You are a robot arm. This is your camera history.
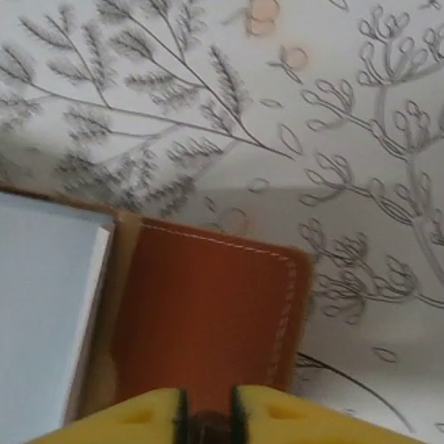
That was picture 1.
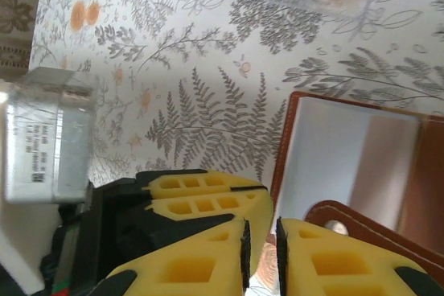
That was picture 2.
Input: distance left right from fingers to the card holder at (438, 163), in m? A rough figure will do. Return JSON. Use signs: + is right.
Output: {"right_m": 0.09}
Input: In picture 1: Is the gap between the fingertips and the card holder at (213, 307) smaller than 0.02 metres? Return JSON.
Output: {"value": false}
